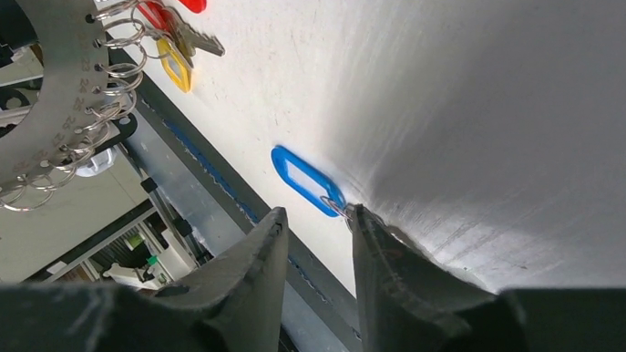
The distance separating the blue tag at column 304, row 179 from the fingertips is 1.6 inches.
